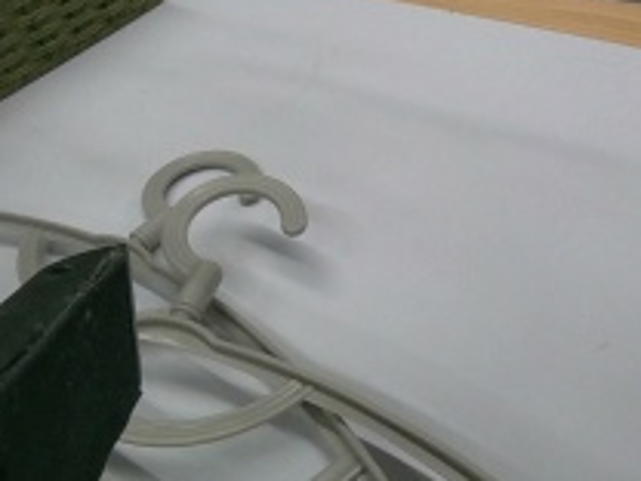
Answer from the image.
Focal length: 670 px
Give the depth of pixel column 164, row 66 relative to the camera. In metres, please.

0.470 metres

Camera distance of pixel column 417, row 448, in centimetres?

22.5 centimetres

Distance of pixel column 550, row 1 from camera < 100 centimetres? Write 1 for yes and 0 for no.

1

